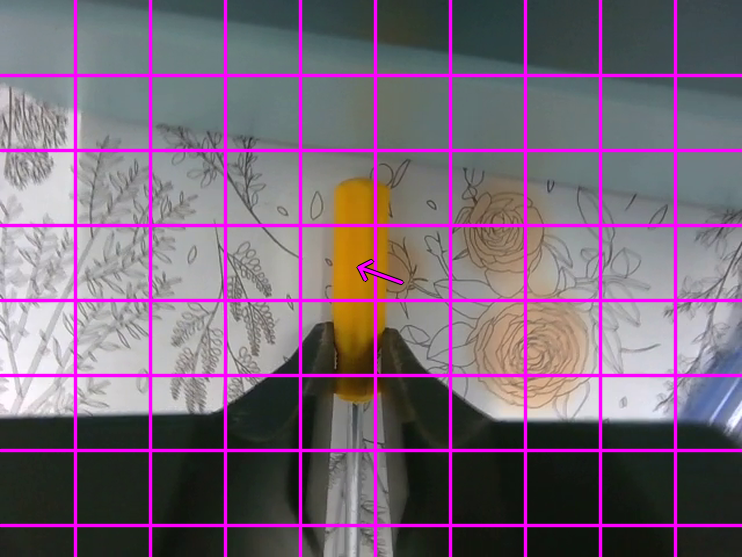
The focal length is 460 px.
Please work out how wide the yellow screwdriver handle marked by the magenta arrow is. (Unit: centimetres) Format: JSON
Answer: {"estimate_cm": 1.7}
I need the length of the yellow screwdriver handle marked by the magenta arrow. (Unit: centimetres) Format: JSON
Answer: {"estimate_cm": 6.8}
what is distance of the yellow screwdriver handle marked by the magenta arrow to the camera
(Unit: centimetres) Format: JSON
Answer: {"estimate_cm": 13.6}
